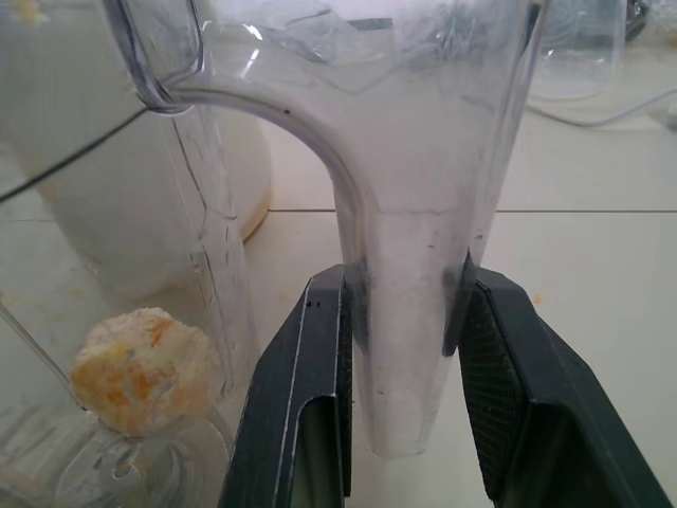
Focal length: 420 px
[request] Report the depth value at the surface at (179, 470). I need it in mm. No need to be exact.
[reply] 125 millimetres
[request] Report the depth value at the surface at (378, 259). I need it in mm. No need to be exact.
[reply] 72 millimetres
[request] Report the depth value at the surface at (473, 351). I need it in mm. No need to be exact.
[reply] 76 millimetres
